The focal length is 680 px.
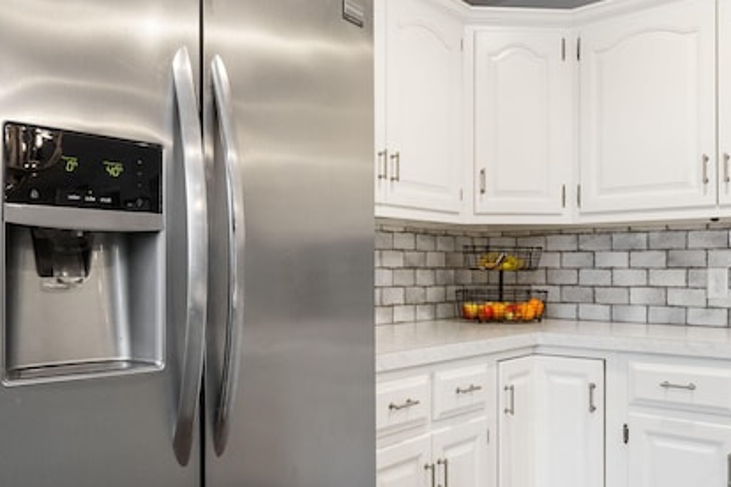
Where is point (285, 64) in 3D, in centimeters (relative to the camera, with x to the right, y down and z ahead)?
(-15, -33, 129)

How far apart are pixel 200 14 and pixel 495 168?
179 cm

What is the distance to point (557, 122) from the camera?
2787 millimetres

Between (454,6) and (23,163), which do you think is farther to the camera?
(454,6)

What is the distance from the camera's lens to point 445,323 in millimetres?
2873

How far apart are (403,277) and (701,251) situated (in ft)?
3.98

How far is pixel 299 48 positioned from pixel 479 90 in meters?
1.53

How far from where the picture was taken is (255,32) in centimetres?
123

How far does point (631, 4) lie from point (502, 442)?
172cm

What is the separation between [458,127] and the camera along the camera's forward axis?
8.67 feet

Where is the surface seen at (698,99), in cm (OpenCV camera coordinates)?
(121, -52, 249)

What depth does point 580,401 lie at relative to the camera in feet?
7.92

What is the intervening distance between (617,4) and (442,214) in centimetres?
107

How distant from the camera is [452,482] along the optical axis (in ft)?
6.89

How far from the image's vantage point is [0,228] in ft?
2.93

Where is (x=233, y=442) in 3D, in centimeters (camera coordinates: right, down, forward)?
(-23, 34, 115)

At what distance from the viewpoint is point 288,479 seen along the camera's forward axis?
1.26 m

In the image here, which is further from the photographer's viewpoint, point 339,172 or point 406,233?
point 406,233

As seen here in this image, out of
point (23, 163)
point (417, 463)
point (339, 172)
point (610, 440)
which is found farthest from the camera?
point (610, 440)

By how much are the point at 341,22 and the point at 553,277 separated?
6.66 ft

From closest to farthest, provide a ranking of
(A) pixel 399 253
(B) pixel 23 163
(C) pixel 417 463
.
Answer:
(B) pixel 23 163 → (C) pixel 417 463 → (A) pixel 399 253

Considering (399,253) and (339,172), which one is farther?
(399,253)

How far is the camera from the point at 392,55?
2323 millimetres
